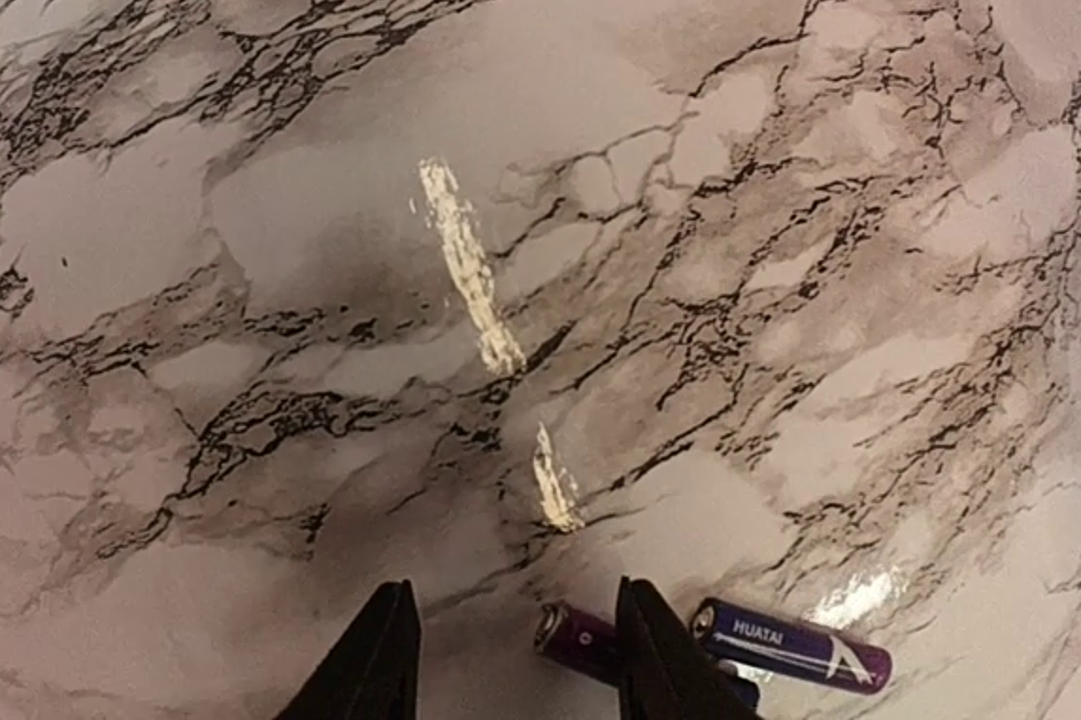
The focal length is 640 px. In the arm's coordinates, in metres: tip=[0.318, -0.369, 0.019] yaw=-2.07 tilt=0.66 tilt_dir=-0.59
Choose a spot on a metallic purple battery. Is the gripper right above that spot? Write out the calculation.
Metallic purple battery: pixel (734, 634)
Where the gripper would land: (512, 595)
Gap right in the image ≈ 0.037 m
Gap up in the image ≈ -0.008 m
Image right, in the arm's axes = (cos(yaw), sin(yaw)) = (cos(-2.07), sin(-2.07)) = (-0.479, -0.878)
Image up, in the arm's axes = (-sin(yaw), cos(yaw)) = (0.878, -0.479)
Move = gap right × image right + gap up × image up = 0.037 × (-0.479, -0.878) + (-0.008) × (0.878, -0.479) = (-0.025, -0.029) m
New position = tip + move = (0.318, -0.369) + (-0.025, -0.029) = (0.293, -0.398) m
Distance to move = √((-0.025)² + (-0.029)²) = 0.038 m
Lined up (within 0.02 m)? 0.038 ≥ 0.02, so no
